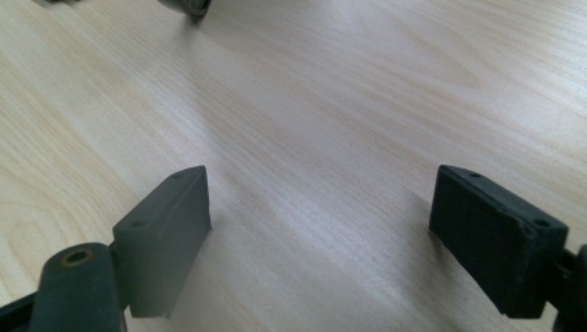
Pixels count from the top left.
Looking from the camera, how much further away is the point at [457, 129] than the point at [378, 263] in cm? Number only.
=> 2.6
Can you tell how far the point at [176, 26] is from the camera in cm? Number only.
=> 15.6
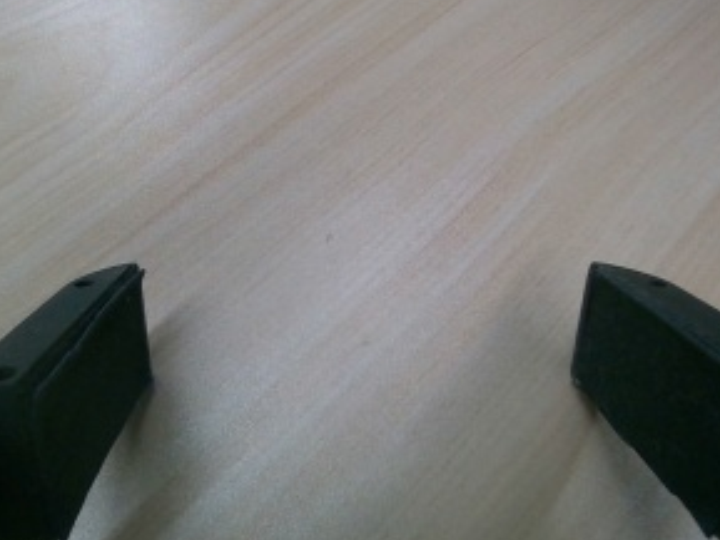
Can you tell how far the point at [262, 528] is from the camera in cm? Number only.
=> 9.0
